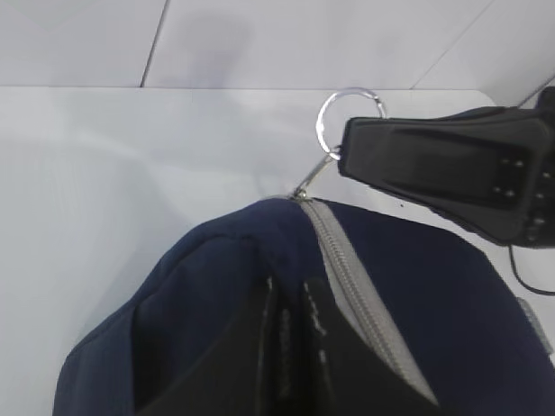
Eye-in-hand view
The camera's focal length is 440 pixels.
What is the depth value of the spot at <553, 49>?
27.3 inches, roughly.
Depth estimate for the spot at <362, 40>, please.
I'd estimate 18.7 inches.
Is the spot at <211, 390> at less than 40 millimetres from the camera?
No
